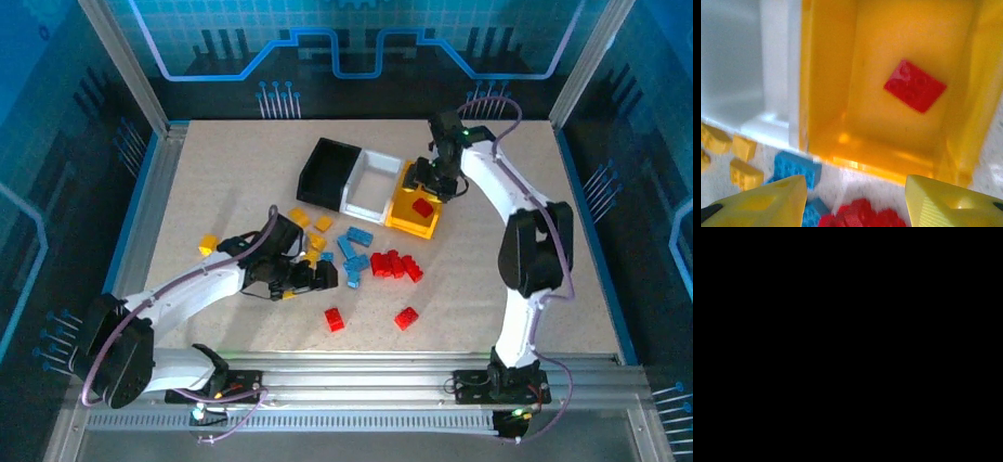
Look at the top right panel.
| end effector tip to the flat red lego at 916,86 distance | 0.11 m |
